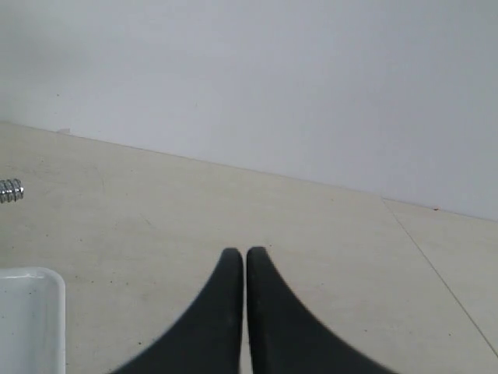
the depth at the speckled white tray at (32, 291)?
approx. 35.4 centimetres
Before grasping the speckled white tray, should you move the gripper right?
no
